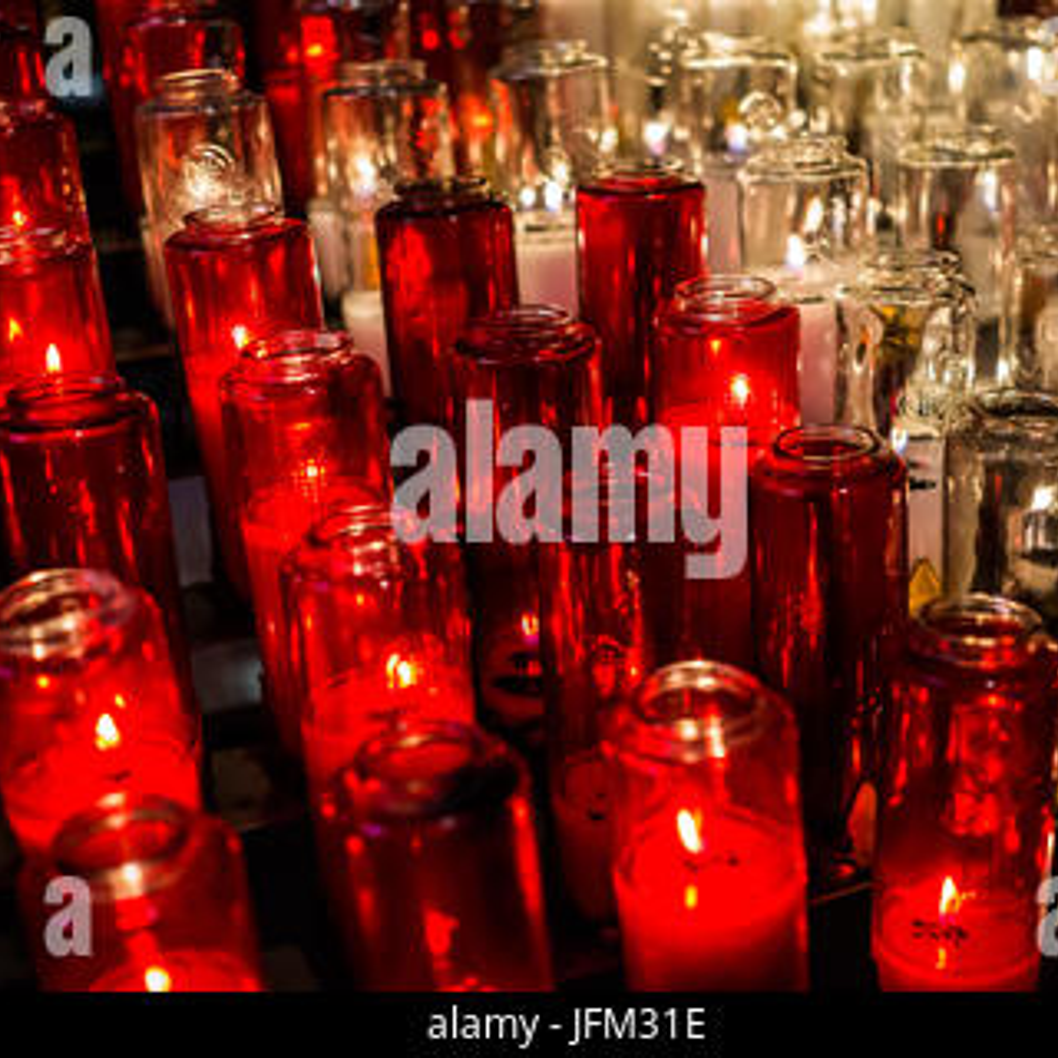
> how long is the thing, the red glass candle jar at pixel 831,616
183 millimeters, roughly.
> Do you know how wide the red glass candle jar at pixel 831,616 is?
I'd say 61 millimeters.
